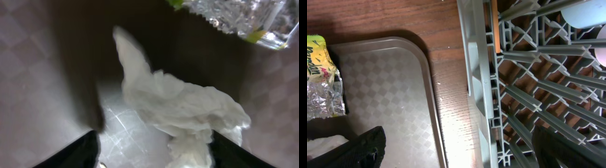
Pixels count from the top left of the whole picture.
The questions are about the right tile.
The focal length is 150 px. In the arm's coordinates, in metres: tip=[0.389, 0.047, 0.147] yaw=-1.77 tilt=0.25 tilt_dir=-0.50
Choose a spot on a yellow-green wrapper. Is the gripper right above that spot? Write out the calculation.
Yellow-green wrapper: at (317, 55)
Where the gripper would land: (448, 86)
Error right in the image ≈ -0.175 m
Error up in the image ≈ 0.050 m
Image right, in the arm's axes = (cos(yaw), sin(yaw)) = (cos(-1.77), sin(-1.77)) = (-0.198, -0.980)
Image up, in the arm's axes = (-sin(yaw), cos(yaw)) = (0.980, -0.198)
Move = error right * image right + error up * image up = -0.175 * (-0.198, -0.980) + 0.050 * (0.980, -0.198) = (0.084, 0.162) m
Target = tip + move = (0.389, 0.047) + (0.084, 0.162) = (0.473, 0.209) m
Distance to move = sqrt(0.084^2 + 0.162^2) = 0.182 m
Lined up (within 0.02 m)? 0.182 >= 0.02, so no
